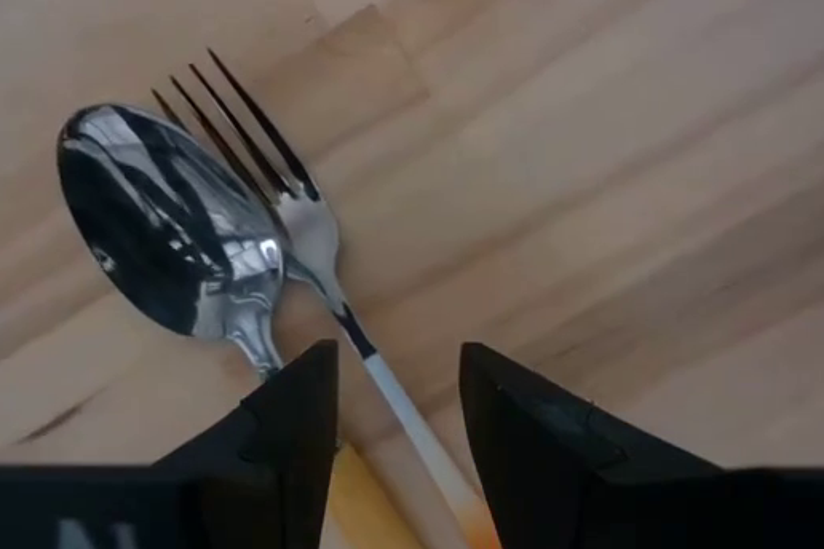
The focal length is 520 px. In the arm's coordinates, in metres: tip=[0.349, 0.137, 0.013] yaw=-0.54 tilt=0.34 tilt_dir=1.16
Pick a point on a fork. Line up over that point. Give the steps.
Fork: at (324, 275)
Spot straight below the gripper: (404, 359)
Error right in the picture: about -0.019 m
Error up in the picture: about 0.020 m
Picture right, in the arm's axes = (cos(yaw), sin(yaw)) = (cos(-0.54), sin(-0.54)) = (0.858, -0.514)
Picture up, in the arm's axes = (-sin(yaw), cos(yaw)) = (0.514, 0.858)
Move = error right * picture right + error up * picture up = -0.019 * (0.858, -0.514) + 0.020 * (0.514, 0.858) = (-0.006, 0.027) m
Target = tip + move = (0.349, 0.137) + (-0.006, 0.027) = (0.343, 0.164) m
Length of the move = sqrt((-0.006)^2 + 0.027^2) = 0.028 m
Already lined up (within 0.02 m)? 0.028 >= 0.02, so no
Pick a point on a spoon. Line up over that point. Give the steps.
Spoon: at (165, 227)
Spot straight below the gripper: (404, 359)
Error right in the picture: about -0.053 m
Error up in the picture: about 0.031 m
Picture right, in the arm's axes = (cos(yaw), sin(yaw)) = (cos(-0.54), sin(-0.54)) = (0.858, -0.514)
Picture up, in the arm's axes = (-sin(yaw), cos(yaw)) = (0.514, 0.858)
Move = error right * picture right + error up * picture up = -0.053 * (0.858, -0.514) + 0.031 * (0.514, 0.858) = (-0.030, 0.054) m
Target = tip + move = (0.349, 0.137) + (-0.030, 0.054) = (0.319, 0.191) m
Length of the move = sqrt((-0.030)^2 + 0.054^2) = 0.062 m
Already lined up (within 0.02 m)? 0.062 >= 0.02, so no
